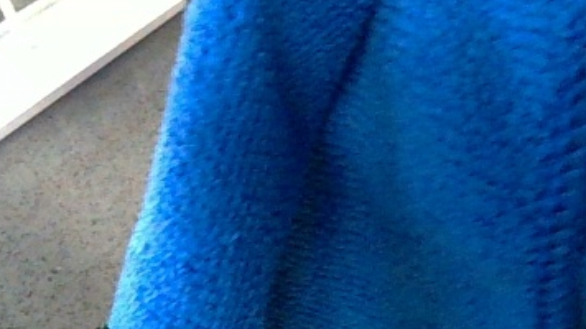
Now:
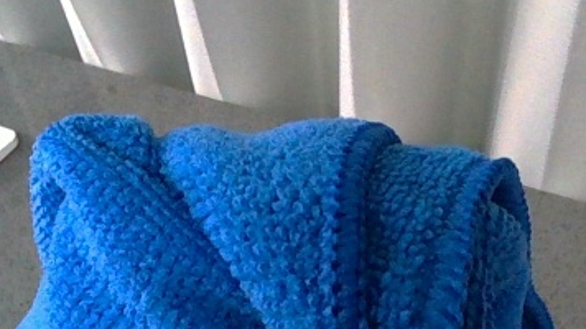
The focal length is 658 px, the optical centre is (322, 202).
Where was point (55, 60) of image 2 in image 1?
out of view
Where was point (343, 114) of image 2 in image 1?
hidden
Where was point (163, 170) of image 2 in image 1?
moved
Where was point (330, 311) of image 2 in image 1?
moved
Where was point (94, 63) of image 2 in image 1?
out of view
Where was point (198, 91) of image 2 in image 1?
out of view
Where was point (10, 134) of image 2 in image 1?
out of view
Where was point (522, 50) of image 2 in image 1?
out of view
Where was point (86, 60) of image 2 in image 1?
out of view
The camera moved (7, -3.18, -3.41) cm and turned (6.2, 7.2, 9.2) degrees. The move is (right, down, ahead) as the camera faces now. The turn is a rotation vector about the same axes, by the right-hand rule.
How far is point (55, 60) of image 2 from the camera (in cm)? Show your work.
In image 1: out of view, so can't triangulate
Depth ≈ 72.6 cm
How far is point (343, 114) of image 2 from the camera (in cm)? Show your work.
In image 1: hidden, so can't triangulate
Depth ≈ 58.7 cm
